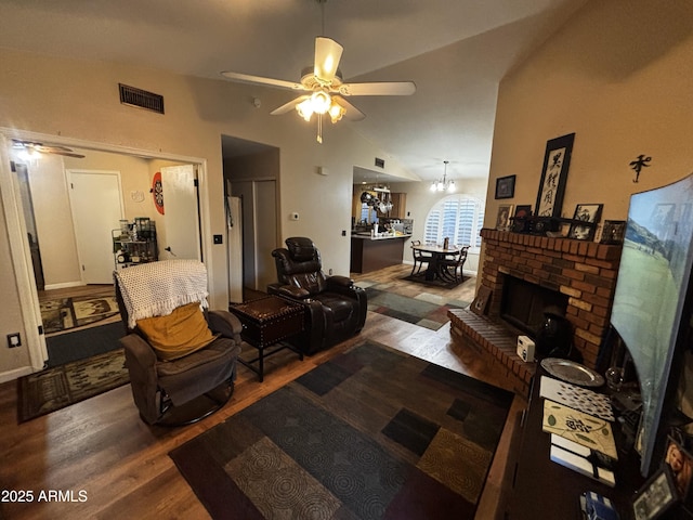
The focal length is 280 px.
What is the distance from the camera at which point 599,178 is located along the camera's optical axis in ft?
6.77

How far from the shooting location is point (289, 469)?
1581 millimetres

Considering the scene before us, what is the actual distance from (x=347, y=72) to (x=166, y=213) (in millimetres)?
2973

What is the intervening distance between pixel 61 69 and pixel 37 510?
2950 millimetres

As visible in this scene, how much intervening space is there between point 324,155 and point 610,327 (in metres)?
4.10

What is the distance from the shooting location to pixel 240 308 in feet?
8.26

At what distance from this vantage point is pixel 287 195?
413cm

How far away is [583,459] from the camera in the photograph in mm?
914

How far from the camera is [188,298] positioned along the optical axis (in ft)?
7.35

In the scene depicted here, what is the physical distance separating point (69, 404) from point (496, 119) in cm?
487

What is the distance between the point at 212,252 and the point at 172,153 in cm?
115

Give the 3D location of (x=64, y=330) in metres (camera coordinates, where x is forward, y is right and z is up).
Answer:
(3.15, -3.23, -0.81)

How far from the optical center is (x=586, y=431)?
3.38 feet

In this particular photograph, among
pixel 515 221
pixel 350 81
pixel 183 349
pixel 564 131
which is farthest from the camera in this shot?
pixel 350 81

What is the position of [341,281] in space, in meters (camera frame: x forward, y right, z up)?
(3.32, -0.06, -0.25)

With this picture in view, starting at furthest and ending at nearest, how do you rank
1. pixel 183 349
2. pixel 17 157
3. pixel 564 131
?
pixel 17 157, pixel 564 131, pixel 183 349

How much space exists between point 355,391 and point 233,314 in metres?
1.24

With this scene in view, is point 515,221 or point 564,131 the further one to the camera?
point 515,221

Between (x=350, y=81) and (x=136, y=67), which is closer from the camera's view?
(x=136, y=67)

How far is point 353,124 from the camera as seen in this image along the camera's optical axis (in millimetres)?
4887

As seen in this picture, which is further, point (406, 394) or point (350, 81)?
point (350, 81)

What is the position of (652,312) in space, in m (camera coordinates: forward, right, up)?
(0.92, 1.02, -0.18)

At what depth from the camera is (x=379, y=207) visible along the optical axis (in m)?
7.39
